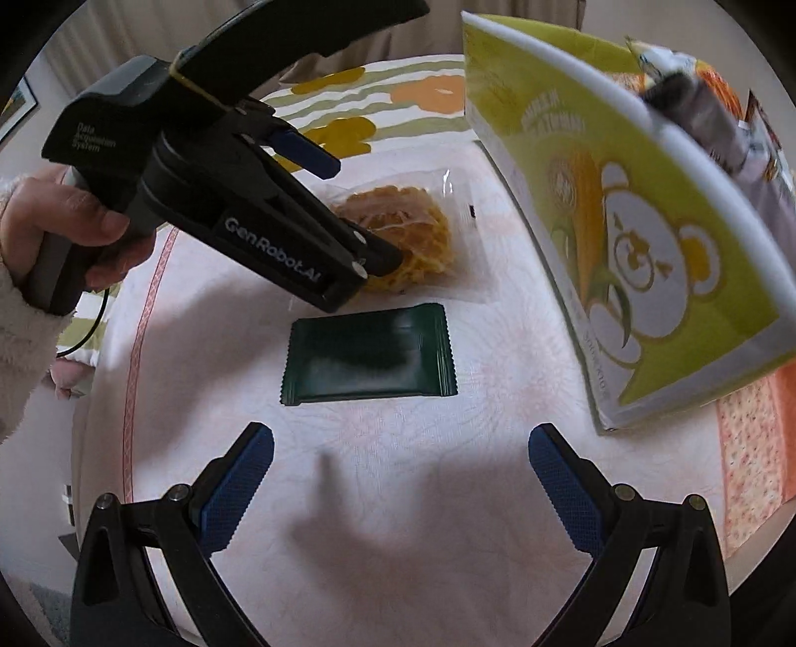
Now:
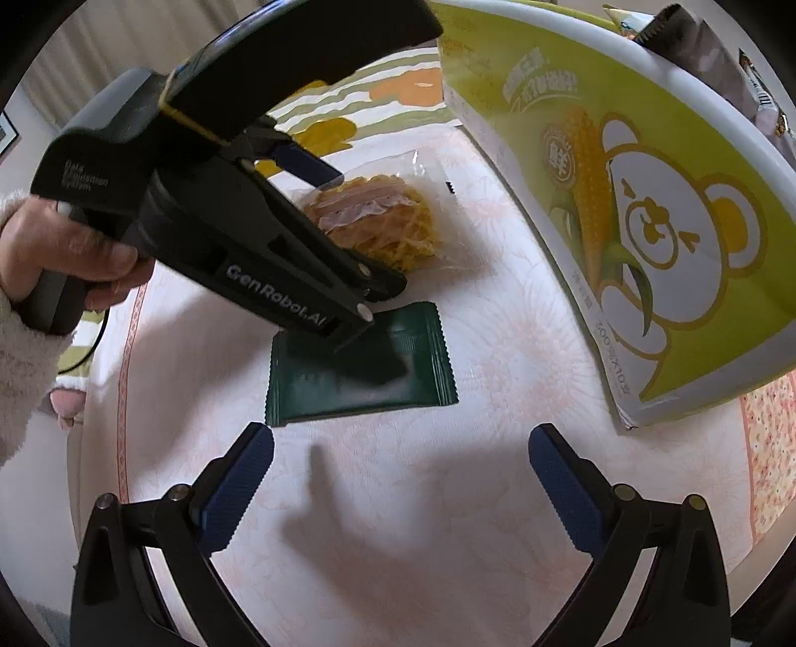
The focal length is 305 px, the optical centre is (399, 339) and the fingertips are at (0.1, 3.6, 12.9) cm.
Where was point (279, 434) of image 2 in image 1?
[292, 412]
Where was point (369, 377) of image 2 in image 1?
[379, 366]
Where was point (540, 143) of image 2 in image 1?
[548, 172]
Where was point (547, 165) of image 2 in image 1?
[553, 192]
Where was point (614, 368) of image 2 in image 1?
[597, 374]
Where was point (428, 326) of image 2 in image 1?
[435, 325]
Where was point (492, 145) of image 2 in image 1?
[506, 164]
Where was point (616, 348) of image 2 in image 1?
[600, 357]
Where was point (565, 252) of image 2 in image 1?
[562, 270]
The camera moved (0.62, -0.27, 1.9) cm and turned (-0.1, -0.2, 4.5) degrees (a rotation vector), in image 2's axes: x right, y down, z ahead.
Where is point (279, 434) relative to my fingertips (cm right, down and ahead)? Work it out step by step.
Same point in image 1: (292, 412)
Lens distortion: too large to triangulate
Estimated depth ≈ 14.3 cm
Right of the camera ≈ -6.1 cm
Down from the camera ≈ 4.9 cm
Offset = (right, down, depth) - fingertips = (-6.1, 4.9, 14.3) - (0.1, 3.6, 12.9) = (-6.2, 1.3, 1.4) cm
Would closing now pinch that exact spot? no
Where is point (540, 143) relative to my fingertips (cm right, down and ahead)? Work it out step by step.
Same point in image 1: (548, 172)
Lens distortion: too large to triangulate
Estimated depth ≈ 11.3 cm
Right of the camera ≈ 6.8 cm
Down from the camera ≈ -9.5 cm
Offset = (right, down, depth) - fingertips = (6.8, -9.5, 11.3) - (0.1, 3.6, 12.9) = (6.7, -13.1, -1.6) cm
Would closing now pinch that exact spot? no
